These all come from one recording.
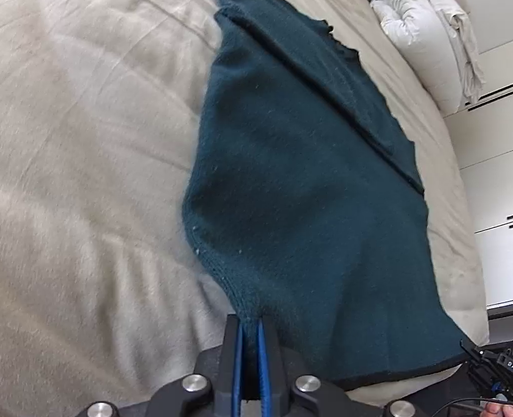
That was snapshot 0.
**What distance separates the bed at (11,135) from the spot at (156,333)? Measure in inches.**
4.9 inches

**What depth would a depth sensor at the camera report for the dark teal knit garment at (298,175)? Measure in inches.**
9.9 inches

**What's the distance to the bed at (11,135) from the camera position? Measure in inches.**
4.5 inches

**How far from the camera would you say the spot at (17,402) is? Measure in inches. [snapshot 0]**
3.1 inches

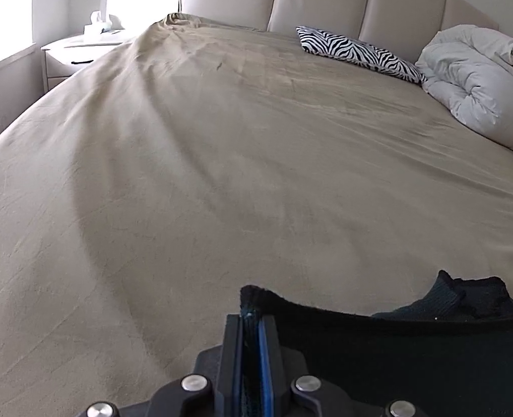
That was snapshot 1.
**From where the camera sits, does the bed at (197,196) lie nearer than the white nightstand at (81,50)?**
Yes

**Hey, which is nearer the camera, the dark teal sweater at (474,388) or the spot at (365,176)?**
The dark teal sweater at (474,388)

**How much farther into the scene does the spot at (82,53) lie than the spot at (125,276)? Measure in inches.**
37.7 inches

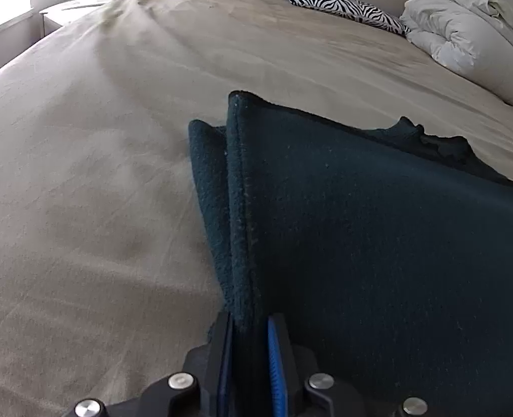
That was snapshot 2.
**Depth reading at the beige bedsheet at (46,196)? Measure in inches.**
5.9 inches

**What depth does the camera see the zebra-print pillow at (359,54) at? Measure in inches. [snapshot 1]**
44.8 inches

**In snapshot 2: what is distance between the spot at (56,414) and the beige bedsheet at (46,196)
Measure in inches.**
4.7 inches

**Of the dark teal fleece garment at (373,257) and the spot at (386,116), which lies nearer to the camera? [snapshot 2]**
The dark teal fleece garment at (373,257)

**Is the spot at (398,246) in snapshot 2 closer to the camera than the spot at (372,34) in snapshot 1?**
Yes

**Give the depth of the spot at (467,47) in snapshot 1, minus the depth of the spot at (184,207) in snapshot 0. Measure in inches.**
28.9 inches

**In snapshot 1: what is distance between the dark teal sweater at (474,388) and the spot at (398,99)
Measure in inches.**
35.4 inches

